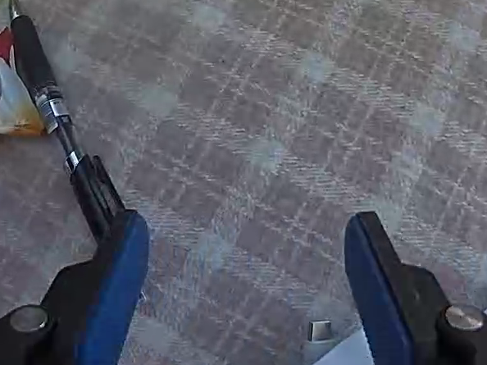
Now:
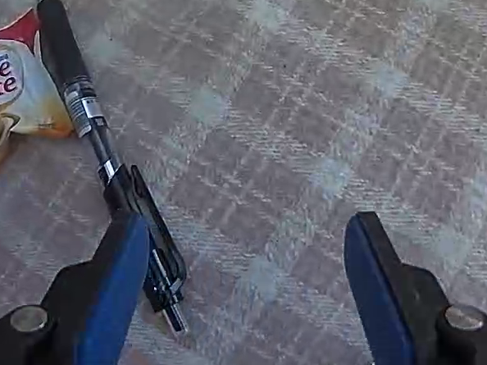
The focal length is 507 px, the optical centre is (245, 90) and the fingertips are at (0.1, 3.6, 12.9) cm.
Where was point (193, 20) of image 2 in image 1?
[143, 27]
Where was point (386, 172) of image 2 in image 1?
[318, 150]
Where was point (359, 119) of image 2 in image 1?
[291, 104]
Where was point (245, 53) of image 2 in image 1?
[189, 53]
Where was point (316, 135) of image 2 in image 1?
[252, 120]
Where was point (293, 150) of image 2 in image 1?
[233, 134]
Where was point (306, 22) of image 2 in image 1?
[242, 22]
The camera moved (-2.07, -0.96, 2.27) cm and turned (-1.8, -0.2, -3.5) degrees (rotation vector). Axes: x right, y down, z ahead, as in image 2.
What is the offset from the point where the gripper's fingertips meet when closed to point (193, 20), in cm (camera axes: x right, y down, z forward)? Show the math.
Match in image 1: (143, 27)
Lens distortion: small
With the camera's turn undone = (143, 27) rotated by (1.8, 0.2, 3.5) degrees = (149, 5)
Disparity in x = 149 − 193 = -44 px
Pixels from centre = 149 − 245 = -96 px
Depth = (focal length × move right − pixels from centre × move ahead) / disparity = (507 × (-2.07) − (-96) × 2.27) / (-44) = (-1049.49 − (-217.92)) / (-44) = -831.57 / (-44) = 18.9 cm
Right of the camera = (x − centre x) × depth / focal length = (193 − 245) × 18.9 / 507 = -1.9 cm
Down from the camera = (y − centre y) × depth / focal length = (20 − 90) × 18.9 / 507 = -2.6 cm
From the fingertips = (right, down, depth) − fingertips = (-1.9, -2.6, 18.9) − (0.1, 3.6, 12.9) = (-2.0, -6.2, 6.0) cm
Between the fingers? no
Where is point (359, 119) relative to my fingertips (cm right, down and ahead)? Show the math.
Match in image 1: (291, 104)
Lens distortion: small
With the camera's turn undone = (291, 104) rotated by (1.8, 0.2, 3.5) degrees = (292, 91)
Disparity in x = 292 − 359 = -67 px
Pixels from centre = 292 − 245 = 47 px
Depth = (focal length × move right − pixels from centre × move ahead) / disparity = (507 × (-2.07) − 47 × 2.27) / (-67) = (-1049.49 − 106.69) / (-67) = -1156.18 / (-67) = 17.3 cm
Right of the camera = (x − centre x) × depth / focal length = (359 − 245) × 17.3 / 507 = 3.9 cm
Down from the camera = (y − centre y) × depth / focal length = (119 − 90) × 17.3 / 507 = 1.0 cm
From the fingertips = (right, down, depth) − fingertips = (3.9, 1.0, 17.3) − (0.1, 3.6, 12.9) = (3.8, -2.6, 4.4) cm
Between the fingers? no
